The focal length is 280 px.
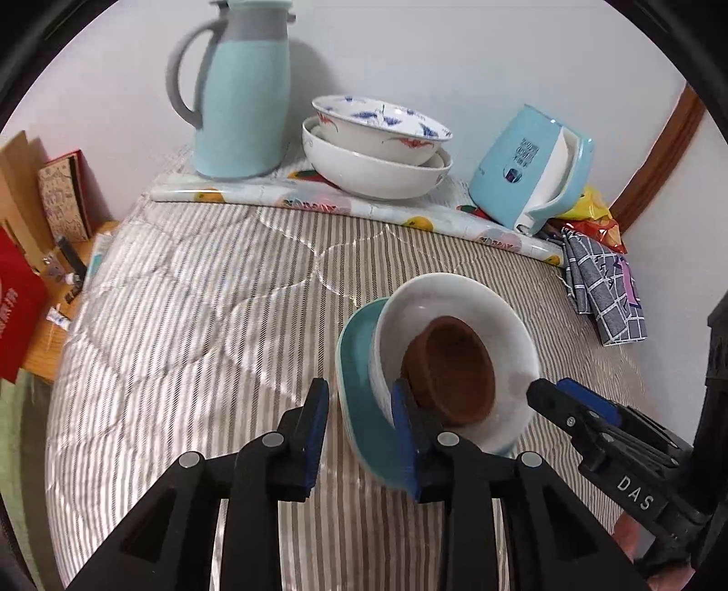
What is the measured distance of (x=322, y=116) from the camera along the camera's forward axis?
0.25 meters

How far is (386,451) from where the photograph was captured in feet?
0.50

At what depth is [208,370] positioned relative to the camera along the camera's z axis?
18.8cm

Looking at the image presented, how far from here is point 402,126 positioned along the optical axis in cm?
34.3

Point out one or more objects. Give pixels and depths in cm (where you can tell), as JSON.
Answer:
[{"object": "red bag", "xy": [18, 309]}, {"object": "white bowl", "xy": [496, 332], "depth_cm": 18.5}, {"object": "small brown bowl", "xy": [455, 364], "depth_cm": 16.7}, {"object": "light-blue thermos jug", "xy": [241, 91], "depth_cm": 20.6}, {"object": "blue kettle", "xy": [528, 168], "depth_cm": 30.0}, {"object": "fruit-print mat", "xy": [364, 209], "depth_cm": 29.7}]

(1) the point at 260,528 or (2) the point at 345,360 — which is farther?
(2) the point at 345,360

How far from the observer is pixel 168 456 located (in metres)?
0.15

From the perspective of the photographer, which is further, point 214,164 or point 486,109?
point 486,109

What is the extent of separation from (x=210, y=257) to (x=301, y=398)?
0.16 metres

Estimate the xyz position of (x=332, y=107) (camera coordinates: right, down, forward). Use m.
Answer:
(-0.037, -0.287, 0.304)

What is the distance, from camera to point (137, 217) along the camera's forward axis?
0.24m

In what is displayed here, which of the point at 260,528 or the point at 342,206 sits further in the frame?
the point at 342,206

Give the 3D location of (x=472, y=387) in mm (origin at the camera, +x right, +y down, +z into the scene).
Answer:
(71, 45, 161)

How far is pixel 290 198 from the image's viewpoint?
0.28 m

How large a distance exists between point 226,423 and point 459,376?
16.1 cm

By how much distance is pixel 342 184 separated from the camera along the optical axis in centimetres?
28.7

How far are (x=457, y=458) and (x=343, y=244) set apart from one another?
250mm

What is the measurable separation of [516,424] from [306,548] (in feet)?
0.53
